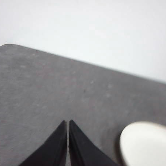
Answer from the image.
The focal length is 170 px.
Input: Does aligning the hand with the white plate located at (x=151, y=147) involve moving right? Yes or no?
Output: yes
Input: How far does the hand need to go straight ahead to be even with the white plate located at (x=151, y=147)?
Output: roughly 17.1 cm
